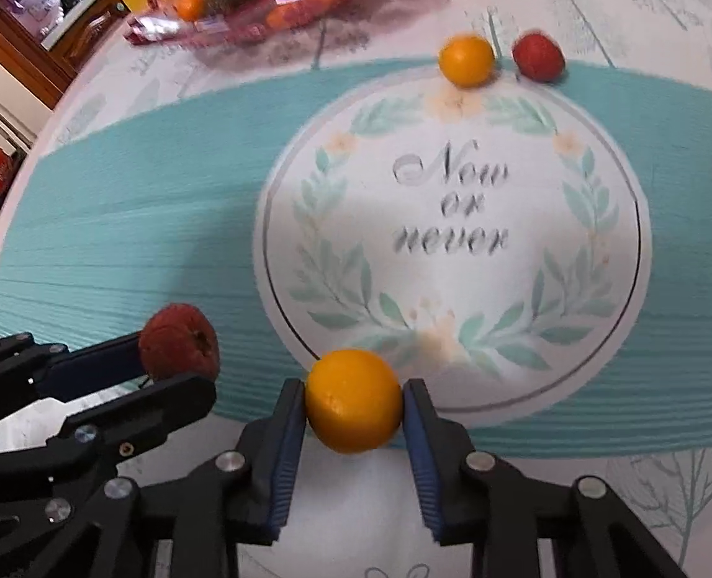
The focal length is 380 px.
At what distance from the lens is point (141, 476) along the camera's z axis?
166mm

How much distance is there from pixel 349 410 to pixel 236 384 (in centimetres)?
8.4

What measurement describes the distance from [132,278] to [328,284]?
0.447 ft

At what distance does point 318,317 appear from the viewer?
0.563ft

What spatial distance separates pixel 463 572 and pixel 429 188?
0.18 metres

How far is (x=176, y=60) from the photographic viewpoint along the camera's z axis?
30.9 cm

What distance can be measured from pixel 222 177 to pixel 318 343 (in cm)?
12.7

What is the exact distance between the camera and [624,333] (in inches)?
5.23

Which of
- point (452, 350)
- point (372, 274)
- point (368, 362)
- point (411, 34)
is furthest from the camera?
point (411, 34)

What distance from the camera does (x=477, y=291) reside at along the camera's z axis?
157mm

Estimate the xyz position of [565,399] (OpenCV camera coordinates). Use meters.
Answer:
(0.085, 0.044, 0.132)

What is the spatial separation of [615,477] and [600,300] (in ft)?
0.25

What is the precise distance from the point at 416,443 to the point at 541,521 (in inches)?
1.66

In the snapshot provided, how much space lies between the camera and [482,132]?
18.3 cm

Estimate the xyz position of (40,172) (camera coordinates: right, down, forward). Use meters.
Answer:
(-0.393, -0.146, 0.333)

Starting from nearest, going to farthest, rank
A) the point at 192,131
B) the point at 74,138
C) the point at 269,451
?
the point at 269,451
the point at 192,131
the point at 74,138

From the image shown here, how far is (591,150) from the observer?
6.44 inches

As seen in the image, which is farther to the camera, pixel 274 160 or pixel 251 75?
pixel 251 75

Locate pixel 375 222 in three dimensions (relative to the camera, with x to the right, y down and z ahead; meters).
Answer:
(0.010, -0.032, 0.180)

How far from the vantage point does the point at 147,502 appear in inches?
2.54

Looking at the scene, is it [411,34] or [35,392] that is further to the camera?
[411,34]

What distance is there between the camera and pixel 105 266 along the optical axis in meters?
0.23

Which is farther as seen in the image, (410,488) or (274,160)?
(274,160)
